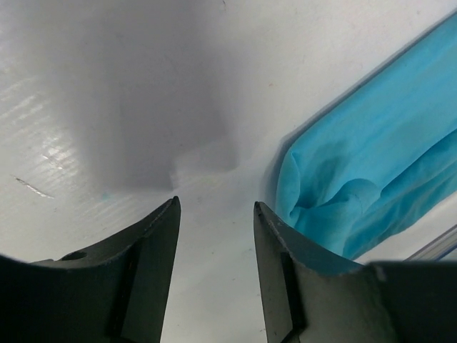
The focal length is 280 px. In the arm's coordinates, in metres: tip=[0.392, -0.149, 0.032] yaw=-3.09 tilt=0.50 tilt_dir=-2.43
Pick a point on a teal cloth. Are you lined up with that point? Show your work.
Teal cloth: at (367, 171)
Where the gripper would land: (203, 184)
Error right in the image ≈ 0.131 m
Error up in the image ≈ -0.020 m (measured parallel to the ground, though from here the point appears above the landing spot)
Image right, in the arm's axes = (cos(yaw), sin(yaw)) = (cos(-3.09), sin(-3.09)) = (-0.999, -0.052)
Image up, in the arm's axes = (-sin(yaw), cos(yaw)) = (0.052, -0.999)
Move = error right * image right + error up * image up = 0.131 * (-0.999, -0.052) + (-0.020) * (0.052, -0.999) = (-0.132, 0.013) m
Target = tip + move = (0.392, -0.149) + (-0.132, 0.013) = (0.260, -0.136) m
Distance to move = sqrt((-0.132)^2 + 0.013^2) = 0.133 m
Lined up (within 0.02 m)? 0.133 >= 0.02, so no
